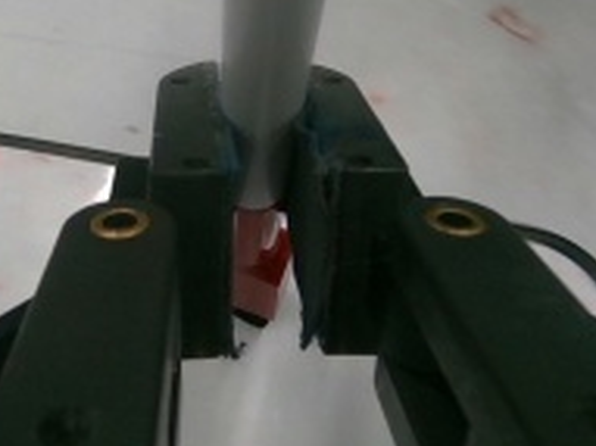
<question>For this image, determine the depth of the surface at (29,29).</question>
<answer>18.0 cm, roughly.</answer>
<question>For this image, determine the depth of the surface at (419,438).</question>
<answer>7.7 cm, roughly.</answer>
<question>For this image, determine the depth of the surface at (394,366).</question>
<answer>8.5 cm, roughly.</answer>
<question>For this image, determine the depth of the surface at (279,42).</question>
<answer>7.9 cm, roughly.</answer>
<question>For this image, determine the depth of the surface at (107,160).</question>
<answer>15.8 cm, roughly.</answer>
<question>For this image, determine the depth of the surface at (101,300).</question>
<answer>6.1 cm, roughly.</answer>
